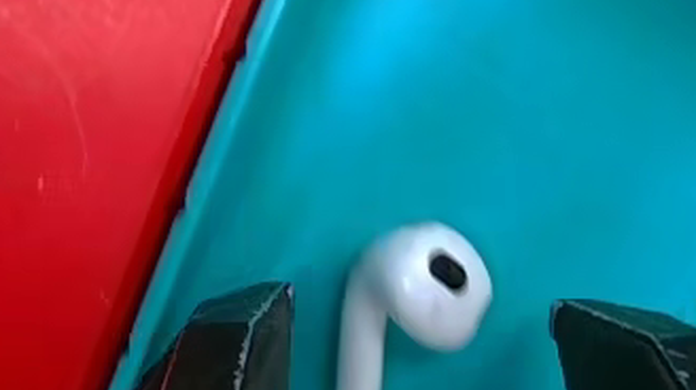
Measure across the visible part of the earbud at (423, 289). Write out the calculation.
Physical size ≈ 2.3 cm
Opposite edges: (338, 367), (471, 246)
Size in the image = √((471 - 338)² + (367 - 246)²) = 180 px
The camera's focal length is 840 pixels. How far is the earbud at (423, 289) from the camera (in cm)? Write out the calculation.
Distance from the camera = focal length × physical size / size in the image = 840 × 2.3 / 180 = 10.7 cm
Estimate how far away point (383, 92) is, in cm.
10.9
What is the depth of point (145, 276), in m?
0.11
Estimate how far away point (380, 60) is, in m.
0.11
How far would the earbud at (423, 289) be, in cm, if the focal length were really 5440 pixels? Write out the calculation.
Distance from the camera = focal length × physical size / size in the image = 5440 × 2.3 / 180 = 69.5 cm
